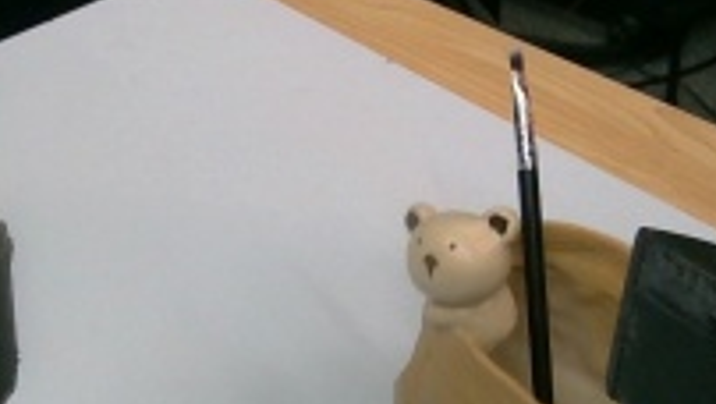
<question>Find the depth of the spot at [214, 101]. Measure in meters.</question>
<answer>0.430</answer>
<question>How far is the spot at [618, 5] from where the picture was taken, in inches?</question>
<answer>63.4</answer>
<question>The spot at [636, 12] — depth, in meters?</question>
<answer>1.592</answer>
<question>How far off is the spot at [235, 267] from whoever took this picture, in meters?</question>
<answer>0.334</answer>
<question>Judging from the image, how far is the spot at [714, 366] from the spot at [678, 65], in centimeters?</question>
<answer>165.8</answer>
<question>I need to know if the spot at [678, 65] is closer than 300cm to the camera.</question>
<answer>yep</answer>
